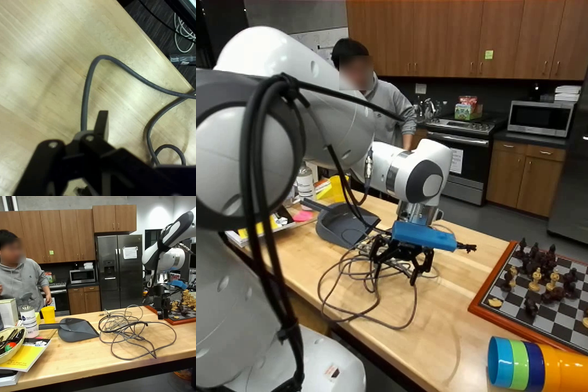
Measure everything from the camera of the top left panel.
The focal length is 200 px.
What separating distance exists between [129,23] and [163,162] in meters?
0.209

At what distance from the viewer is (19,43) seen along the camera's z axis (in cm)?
23.7

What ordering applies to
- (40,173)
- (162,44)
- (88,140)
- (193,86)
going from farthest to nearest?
(193,86)
(162,44)
(88,140)
(40,173)

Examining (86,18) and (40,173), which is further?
(86,18)

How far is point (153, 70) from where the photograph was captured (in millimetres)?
272

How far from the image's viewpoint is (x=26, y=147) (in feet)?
0.835

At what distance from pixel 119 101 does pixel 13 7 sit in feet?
0.527

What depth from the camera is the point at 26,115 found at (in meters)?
0.250

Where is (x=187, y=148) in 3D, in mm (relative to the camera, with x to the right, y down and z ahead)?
(142, 81, 302)

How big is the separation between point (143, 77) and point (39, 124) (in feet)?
0.481

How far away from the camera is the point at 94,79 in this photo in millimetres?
259

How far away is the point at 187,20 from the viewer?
40.6 centimetres

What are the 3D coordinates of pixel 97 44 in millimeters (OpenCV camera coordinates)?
(-1, -67, 252)

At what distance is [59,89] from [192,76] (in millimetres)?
1390

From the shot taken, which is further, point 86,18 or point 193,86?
point 193,86

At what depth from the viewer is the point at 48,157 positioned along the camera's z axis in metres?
0.099

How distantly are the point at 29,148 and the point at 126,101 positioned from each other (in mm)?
133

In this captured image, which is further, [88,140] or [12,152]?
[12,152]

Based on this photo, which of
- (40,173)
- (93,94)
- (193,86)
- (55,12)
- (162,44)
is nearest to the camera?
(40,173)

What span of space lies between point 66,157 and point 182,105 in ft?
0.758

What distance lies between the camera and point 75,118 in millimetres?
261

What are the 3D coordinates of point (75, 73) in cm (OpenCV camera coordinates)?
(-2.7, -3.1, 25.3)

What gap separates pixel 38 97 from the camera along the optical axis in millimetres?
250
